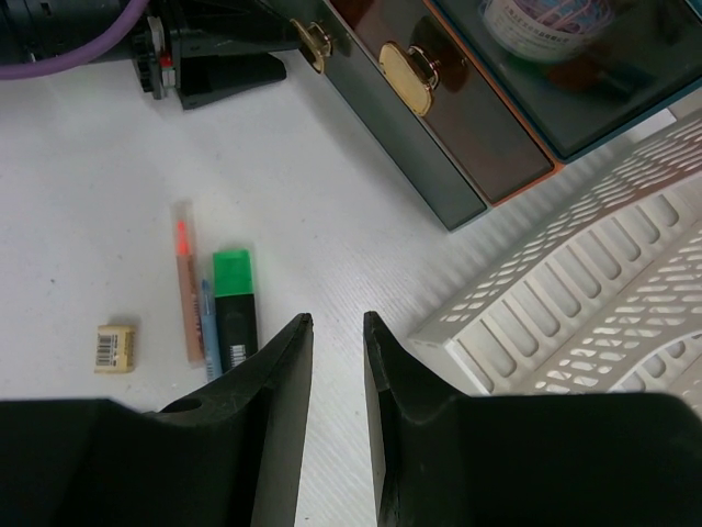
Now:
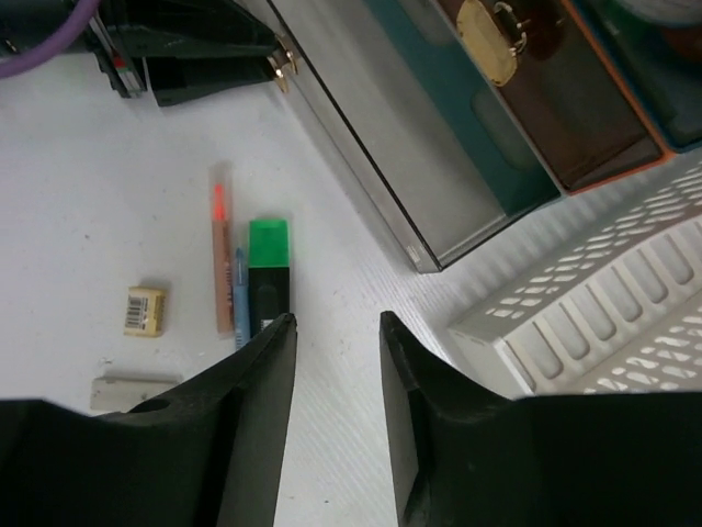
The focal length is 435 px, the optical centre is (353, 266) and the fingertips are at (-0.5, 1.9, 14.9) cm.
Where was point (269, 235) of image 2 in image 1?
[232, 265]
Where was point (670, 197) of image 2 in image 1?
[589, 202]
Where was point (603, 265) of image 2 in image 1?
[537, 263]
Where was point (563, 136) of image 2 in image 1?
[480, 156]
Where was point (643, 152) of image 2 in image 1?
[540, 165]
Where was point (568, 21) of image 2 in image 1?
[468, 61]
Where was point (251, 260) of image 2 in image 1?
[217, 290]
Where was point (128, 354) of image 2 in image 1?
[100, 392]
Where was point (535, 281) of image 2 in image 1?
[481, 287]
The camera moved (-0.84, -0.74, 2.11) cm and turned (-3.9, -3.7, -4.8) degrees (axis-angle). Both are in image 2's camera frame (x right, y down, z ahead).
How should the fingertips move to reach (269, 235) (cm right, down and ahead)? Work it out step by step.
Match in image 1: (232, 265)
Lens distortion: small
Without the rotation = (232, 265) rotated by (3.9, 3.7, 4.8) degrees = (263, 227)
Shift in y = 227 - 235 = -8 px, too small to triangulate
Depth by eye ≈ 29.0 cm
Right of the camera = (x - centre x) × depth / focal length = (269 - 353) × 29.0 / 435 = -5.6 cm
Down from the camera = (y - centre y) × depth / focal length = (235 - 266) × 29.0 / 435 = -2.1 cm
From the fingertips = (right, down, depth) - fingertips = (-5.6, -2.1, 29.0) - (-0.5, 1.9, 14.9) = (-5.1, -4.0, 14.1) cm
If I closed now, would that point be between the fingertips? no
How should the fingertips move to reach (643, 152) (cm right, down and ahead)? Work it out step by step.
Match in image 1: (540, 165)
Lens distortion: small
Without the rotation = (540, 165) rotated by (3.9, 3.7, 4.8) degrees = (588, 148)
Shift in x = 588 - 643 = -55 px
Pixels from centre = 588 - 353 = 235 px
Depth = (focal length × move right - pixels from centre × move ahead) / shift = (435 × (-0.84) - 235 × 2.11) / (-55) = (-365.4 - 495.85) / (-55) = -861.25 / (-55) = 15.7 cm
Right of the camera ≈ 10.6 cm
Down from the camera ≈ -4.2 cm
From the fingertips = (right, down, depth) - fingertips = (10.6, -4.2, 15.7) - (-0.5, 1.9, 14.9) = (11.1, -6.1, 0.8) cm
If I closed now, would that point be between the fingertips? no
